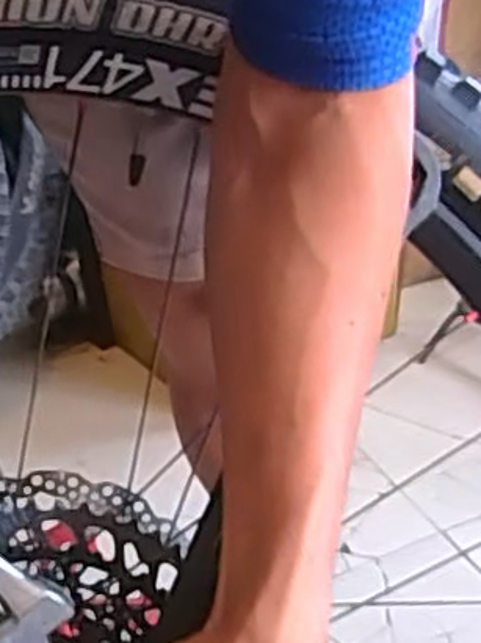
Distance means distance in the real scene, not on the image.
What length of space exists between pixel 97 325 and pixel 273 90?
3.273 feet

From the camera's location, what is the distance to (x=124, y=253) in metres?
0.546

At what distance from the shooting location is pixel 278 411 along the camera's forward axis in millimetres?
379

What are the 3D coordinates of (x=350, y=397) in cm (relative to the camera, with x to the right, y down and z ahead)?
(4.3, 3.1, 38.4)

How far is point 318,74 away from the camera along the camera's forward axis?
370 mm

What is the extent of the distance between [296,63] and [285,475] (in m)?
0.155

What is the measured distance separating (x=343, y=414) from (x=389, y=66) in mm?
132

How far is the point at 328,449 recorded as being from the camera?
38.1 centimetres

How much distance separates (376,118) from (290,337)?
0.088m

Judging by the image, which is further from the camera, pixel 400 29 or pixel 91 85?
pixel 91 85

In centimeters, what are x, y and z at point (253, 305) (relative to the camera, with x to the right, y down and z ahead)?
(0.5, -0.6, 38.4)

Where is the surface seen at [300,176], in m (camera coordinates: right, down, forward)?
(0.022, -0.055, 0.378)

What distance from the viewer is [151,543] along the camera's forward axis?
45.8 cm

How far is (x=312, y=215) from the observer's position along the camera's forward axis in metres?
0.377

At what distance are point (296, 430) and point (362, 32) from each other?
0.483 feet

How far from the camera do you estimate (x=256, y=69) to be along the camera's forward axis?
1.273ft

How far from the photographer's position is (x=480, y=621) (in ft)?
2.948

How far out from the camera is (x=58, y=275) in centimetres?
134.9

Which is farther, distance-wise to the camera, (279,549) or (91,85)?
(91,85)

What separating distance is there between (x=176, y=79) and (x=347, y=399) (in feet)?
0.587
